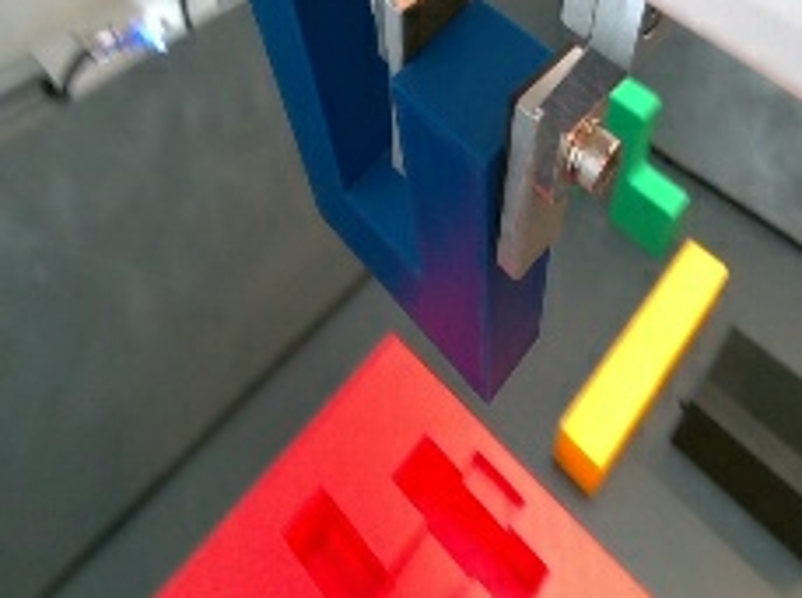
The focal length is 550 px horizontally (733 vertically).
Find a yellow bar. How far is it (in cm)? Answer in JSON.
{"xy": [611, 403], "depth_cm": 41.2}
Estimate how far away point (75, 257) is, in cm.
38.9
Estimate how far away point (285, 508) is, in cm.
35.4
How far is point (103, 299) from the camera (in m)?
0.40
